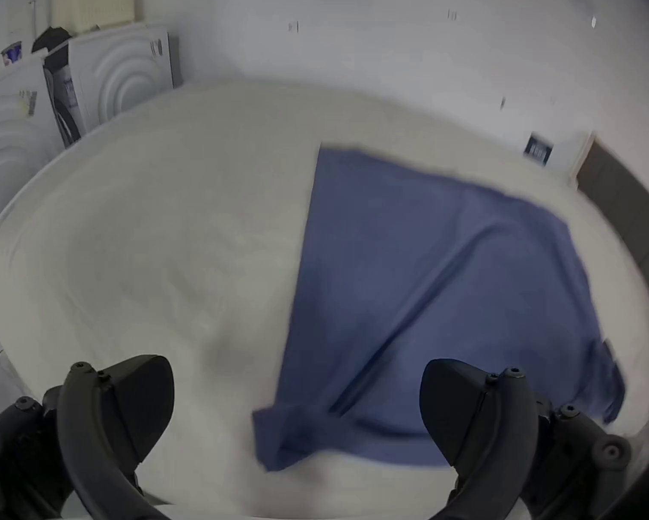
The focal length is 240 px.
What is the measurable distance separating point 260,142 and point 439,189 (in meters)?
0.344

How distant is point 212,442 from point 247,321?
0.113 metres

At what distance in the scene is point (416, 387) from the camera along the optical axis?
19.5cm

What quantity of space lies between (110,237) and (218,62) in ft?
3.728

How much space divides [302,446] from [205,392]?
0.289 ft

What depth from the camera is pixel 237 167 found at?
0.357 metres

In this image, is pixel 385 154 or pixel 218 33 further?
pixel 218 33

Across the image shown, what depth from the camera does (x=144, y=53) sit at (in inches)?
22.11

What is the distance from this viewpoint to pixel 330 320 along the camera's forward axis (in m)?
0.226

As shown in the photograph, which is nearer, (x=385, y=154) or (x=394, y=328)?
(x=394, y=328)

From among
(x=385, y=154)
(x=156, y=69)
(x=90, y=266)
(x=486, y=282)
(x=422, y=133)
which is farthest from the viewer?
(x=156, y=69)

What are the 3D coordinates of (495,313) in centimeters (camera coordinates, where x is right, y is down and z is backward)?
(21.5, 6.9, -25.7)

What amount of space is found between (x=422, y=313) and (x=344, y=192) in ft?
0.661

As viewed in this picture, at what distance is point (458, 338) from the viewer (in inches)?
9.04

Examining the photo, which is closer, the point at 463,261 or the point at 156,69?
the point at 463,261

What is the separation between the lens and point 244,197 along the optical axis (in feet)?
1.030

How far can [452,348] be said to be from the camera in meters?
0.222

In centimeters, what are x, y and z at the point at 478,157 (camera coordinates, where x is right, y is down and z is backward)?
(47.0, -29.4, -59.8)

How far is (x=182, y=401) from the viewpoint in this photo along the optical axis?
156 millimetres

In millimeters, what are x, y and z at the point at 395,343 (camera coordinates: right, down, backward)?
(68, 79, -218)

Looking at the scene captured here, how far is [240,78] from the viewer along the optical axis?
35.61 inches

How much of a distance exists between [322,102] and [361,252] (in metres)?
0.606

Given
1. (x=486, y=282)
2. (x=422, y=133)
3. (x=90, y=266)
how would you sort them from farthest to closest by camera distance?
(x=422, y=133)
(x=486, y=282)
(x=90, y=266)
